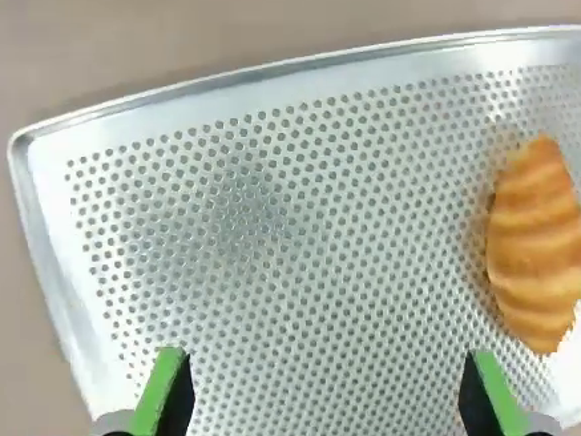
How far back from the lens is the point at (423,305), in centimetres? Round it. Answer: 30 cm
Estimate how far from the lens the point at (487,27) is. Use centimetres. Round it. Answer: 28 cm
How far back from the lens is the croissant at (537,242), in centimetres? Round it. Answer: 26 cm
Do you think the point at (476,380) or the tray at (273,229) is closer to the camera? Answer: the point at (476,380)
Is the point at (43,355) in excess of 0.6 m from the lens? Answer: no
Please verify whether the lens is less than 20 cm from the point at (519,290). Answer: no
